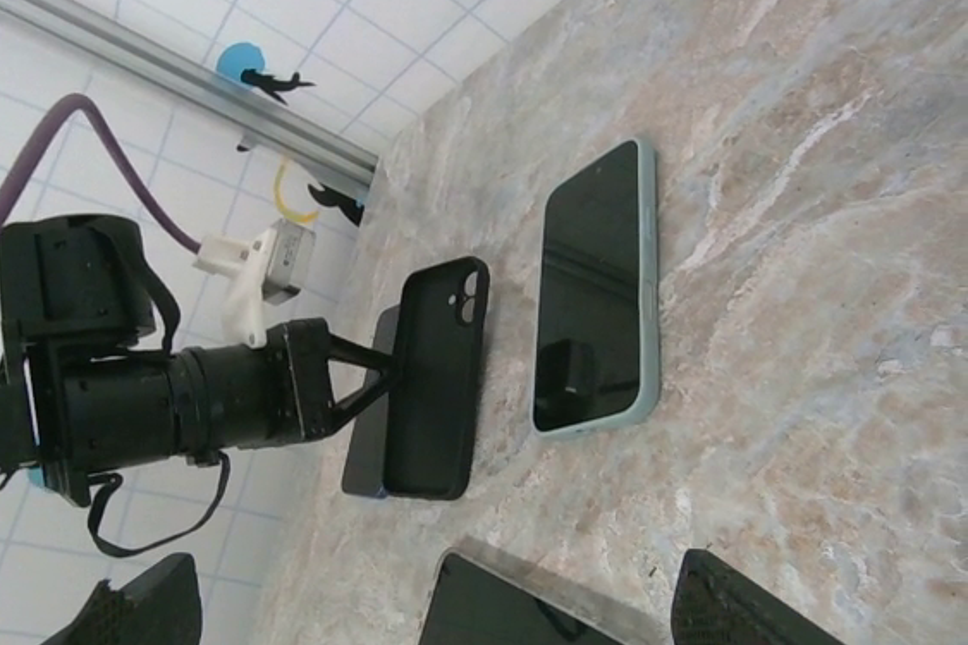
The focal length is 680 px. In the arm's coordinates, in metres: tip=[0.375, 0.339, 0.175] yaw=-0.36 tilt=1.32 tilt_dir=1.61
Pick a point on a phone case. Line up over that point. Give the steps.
Phone case: pixel (439, 346)
Going straight down, the gripper lands: below the image
Offset right in the image ≈ -0.218 m
Offset up in the image ≈ 0.242 m
Image right, in the arm's axes = (cos(yaw), sin(yaw)) = (cos(-0.36), sin(-0.36)) = (0.936, -0.352)
Image up, in the arm's axes = (-sin(yaw), cos(yaw)) = (0.352, 0.936)
Move = offset right × image right + offset up × image up = -0.218 × (0.936, -0.352) + 0.242 × (0.352, 0.936) = (-0.119, 0.303) m
New position = tip + move = (0.375, 0.339) + (-0.119, 0.303) = (0.256, 0.642) m
Distance to move = √((-0.119)² + 0.303²) = 0.326 m
Lined up before the move (within 0.02 m)? 0.326 ≥ 0.02, so no
